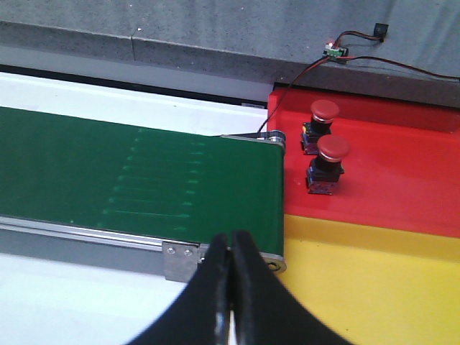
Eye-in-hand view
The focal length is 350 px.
(1) What width must the gripper clear to close on the round red button at (333,146)? Measure in centimetres.
Solution: 3.5 centimetres
(2) Depth to the round red button at (333,146), please. Measure in centimetres.
Solution: 41.7 centimetres
